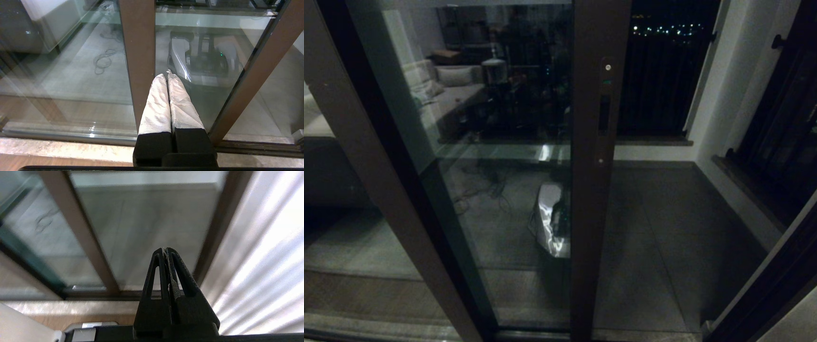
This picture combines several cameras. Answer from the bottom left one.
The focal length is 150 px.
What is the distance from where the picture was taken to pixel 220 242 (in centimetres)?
64.0
